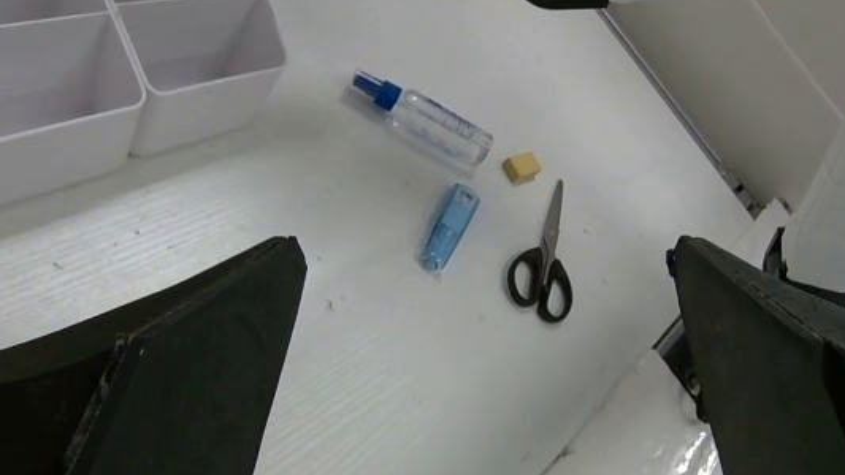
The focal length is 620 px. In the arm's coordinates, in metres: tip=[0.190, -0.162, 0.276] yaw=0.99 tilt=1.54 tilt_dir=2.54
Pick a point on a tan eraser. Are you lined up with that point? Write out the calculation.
Tan eraser: at (523, 168)
Spot straight below the gripper: (222, 467)
Gap right in the picture ≈ 0.194 m
Gap up in the picture ≈ 0.279 m
Picture right, in the arm's axes = (cos(yaw), sin(yaw)) = (cos(0.99), sin(0.99)) = (0.549, 0.836)
Picture up, in the arm's axes = (-sin(yaw), cos(yaw)) = (-0.836, 0.549)
Move = gap right · picture right + gap up · picture up = 0.194 · (0.549, 0.836) + 0.279 · (-0.836, 0.549) = (-0.127, 0.315) m
Goal = tip + move = (0.190, -0.162) + (-0.127, 0.315) = (0.063, 0.153) m
Length of the move = √((-0.127)² + 0.315²) = 0.340 m
Lined up (within 0.02 m)? 0.340 ≥ 0.02, so no
